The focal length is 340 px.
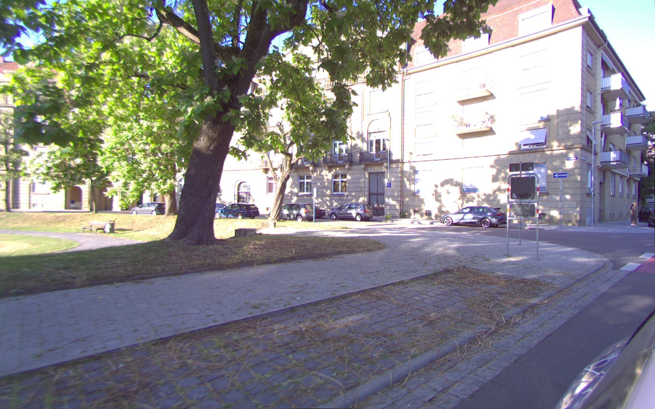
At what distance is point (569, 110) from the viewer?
79.1 feet

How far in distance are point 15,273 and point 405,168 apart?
30.9 metres

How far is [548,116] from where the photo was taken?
25.0 m

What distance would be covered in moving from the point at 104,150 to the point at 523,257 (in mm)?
24547

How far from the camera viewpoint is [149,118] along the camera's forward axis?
13582 mm

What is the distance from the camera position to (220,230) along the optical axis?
1937 cm

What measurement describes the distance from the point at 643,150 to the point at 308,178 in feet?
131

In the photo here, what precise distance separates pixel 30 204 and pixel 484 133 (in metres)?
58.8

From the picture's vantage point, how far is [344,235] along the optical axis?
12.7 metres

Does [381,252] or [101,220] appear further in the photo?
[101,220]

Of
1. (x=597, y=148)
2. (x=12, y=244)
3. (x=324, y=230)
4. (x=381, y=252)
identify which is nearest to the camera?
(x=381, y=252)

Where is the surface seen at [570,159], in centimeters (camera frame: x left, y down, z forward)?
(-1756, -281, 2405)

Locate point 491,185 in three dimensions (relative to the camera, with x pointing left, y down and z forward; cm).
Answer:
(-1386, -122, 2791)

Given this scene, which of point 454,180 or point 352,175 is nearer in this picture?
point 454,180

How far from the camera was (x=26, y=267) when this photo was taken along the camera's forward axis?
5619 mm

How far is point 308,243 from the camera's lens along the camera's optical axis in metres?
9.33

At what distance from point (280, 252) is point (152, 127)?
24.9 feet

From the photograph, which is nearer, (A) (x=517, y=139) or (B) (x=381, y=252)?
(B) (x=381, y=252)

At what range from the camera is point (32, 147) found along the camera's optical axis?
7104 millimetres

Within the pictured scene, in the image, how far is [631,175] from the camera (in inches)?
1366

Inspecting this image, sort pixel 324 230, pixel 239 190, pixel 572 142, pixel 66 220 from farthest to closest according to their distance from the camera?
pixel 239 190, pixel 66 220, pixel 572 142, pixel 324 230

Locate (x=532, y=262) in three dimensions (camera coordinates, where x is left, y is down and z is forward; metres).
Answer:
(-5.08, 1.44, 8.21)

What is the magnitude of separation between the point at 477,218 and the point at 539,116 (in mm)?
9508
